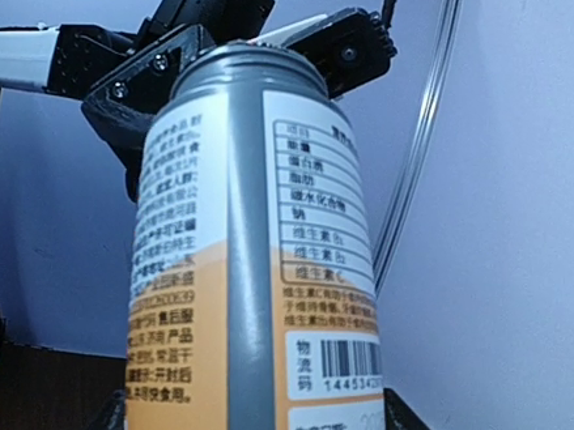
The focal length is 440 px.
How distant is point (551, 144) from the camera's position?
668 millimetres

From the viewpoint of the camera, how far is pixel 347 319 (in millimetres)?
74

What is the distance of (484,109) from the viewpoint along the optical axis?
2.638 feet

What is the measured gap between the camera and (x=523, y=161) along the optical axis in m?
0.715

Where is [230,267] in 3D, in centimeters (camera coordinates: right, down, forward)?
(-0.9, 0.9, 7.1)

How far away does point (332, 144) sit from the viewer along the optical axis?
89 millimetres

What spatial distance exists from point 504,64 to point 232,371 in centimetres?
88.8

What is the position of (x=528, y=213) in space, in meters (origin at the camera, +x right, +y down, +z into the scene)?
(0.418, 0.005, 0.691)

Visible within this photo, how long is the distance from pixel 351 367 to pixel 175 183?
0.046m

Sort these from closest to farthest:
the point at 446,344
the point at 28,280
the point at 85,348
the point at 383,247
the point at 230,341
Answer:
1. the point at 230,341
2. the point at 28,280
3. the point at 85,348
4. the point at 446,344
5. the point at 383,247

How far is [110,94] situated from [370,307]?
14.4 cm

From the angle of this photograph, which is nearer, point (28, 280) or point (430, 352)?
point (28, 280)

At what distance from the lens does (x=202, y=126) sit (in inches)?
3.31

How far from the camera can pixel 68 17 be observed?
549mm

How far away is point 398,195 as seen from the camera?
3.108 feet

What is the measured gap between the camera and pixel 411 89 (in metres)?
0.895

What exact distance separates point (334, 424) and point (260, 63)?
0.240ft

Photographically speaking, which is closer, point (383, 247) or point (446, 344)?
point (446, 344)

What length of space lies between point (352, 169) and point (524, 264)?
0.714 meters

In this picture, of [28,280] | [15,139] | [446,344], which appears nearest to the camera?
[15,139]

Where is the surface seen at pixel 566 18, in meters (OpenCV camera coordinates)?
(0.521, -0.340, 0.645)

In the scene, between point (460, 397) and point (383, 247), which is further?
point (383, 247)

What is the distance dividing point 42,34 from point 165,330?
1.131ft
